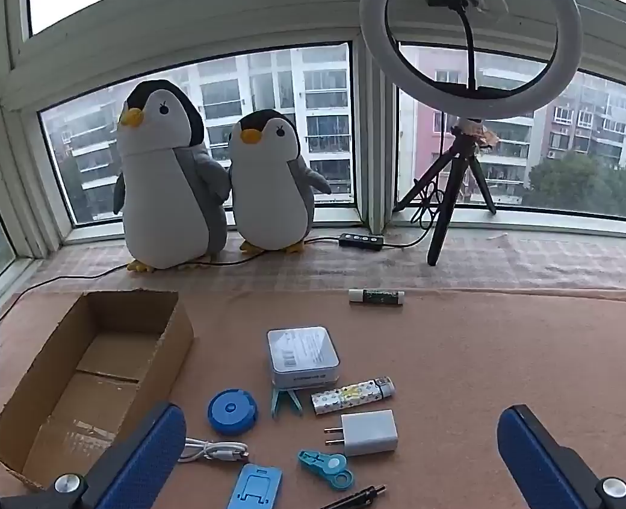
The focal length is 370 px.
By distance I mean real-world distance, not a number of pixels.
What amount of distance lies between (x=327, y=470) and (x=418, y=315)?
0.239 meters

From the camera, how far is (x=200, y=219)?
553 millimetres

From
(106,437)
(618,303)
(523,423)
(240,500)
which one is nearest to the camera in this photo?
(523,423)

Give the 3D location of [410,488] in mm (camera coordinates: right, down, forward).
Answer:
(80, 196, 261)

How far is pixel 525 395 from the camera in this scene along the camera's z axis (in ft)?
1.056

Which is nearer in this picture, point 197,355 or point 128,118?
point 197,355

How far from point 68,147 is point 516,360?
2.869 feet

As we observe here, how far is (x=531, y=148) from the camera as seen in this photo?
56.8 cm

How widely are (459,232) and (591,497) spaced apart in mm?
598

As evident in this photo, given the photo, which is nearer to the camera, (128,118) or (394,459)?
(394,459)

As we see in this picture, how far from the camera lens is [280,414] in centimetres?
34.0

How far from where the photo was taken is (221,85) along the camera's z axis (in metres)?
0.565

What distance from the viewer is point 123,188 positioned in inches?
21.80

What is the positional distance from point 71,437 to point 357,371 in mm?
336

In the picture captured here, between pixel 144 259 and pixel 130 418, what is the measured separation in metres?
0.341

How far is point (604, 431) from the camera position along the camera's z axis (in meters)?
0.262

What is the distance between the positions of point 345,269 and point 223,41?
0.399 metres

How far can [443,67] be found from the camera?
1.669 ft

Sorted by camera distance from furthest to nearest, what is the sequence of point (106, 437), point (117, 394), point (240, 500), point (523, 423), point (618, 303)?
point (618, 303)
point (117, 394)
point (106, 437)
point (240, 500)
point (523, 423)

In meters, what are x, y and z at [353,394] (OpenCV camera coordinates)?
(0.039, 0.136, 0.342)

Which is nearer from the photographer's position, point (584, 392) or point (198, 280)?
point (584, 392)

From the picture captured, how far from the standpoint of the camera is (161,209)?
52.8 cm

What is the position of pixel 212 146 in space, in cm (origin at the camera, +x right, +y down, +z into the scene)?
(-17.8, -19.4, 62.4)
